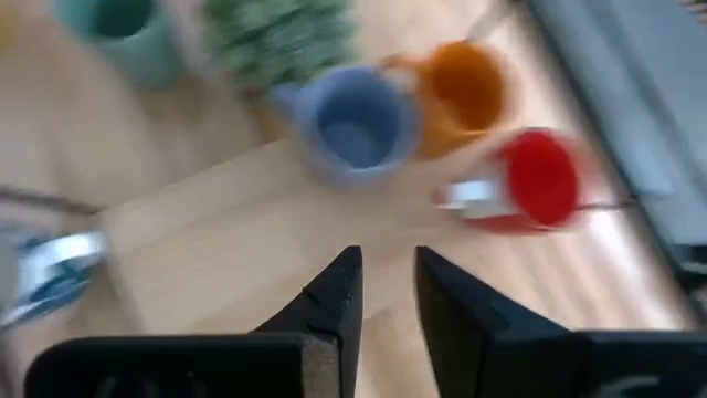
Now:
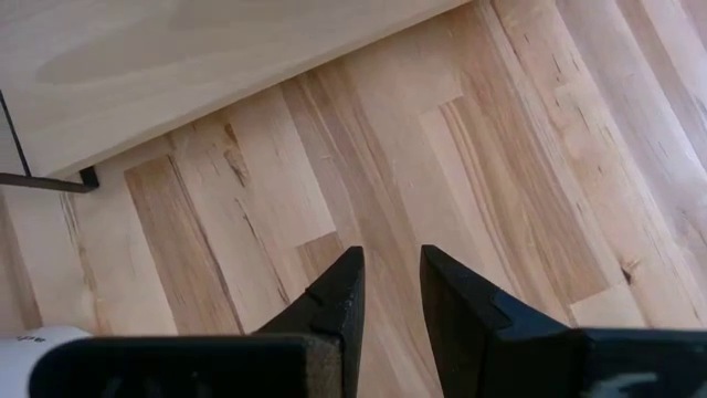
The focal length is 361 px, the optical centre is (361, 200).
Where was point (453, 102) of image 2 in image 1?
hidden
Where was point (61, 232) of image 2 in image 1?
out of view
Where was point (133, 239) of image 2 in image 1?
out of view
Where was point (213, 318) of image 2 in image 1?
out of view
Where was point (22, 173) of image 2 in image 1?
out of view
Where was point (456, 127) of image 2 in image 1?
hidden
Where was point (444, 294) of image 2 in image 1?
on the gripper
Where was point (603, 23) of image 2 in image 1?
[531, 251]
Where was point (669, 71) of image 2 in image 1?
[569, 280]
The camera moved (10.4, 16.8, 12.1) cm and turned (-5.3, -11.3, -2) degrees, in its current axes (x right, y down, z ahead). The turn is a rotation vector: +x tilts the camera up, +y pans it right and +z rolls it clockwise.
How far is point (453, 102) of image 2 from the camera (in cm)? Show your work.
In image 1: hidden, so can't triangulate
Estimated depth ~ 26.9 cm
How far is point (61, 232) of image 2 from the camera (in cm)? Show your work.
In image 1: out of view, so can't triangulate
Estimated depth ~ 26.2 cm
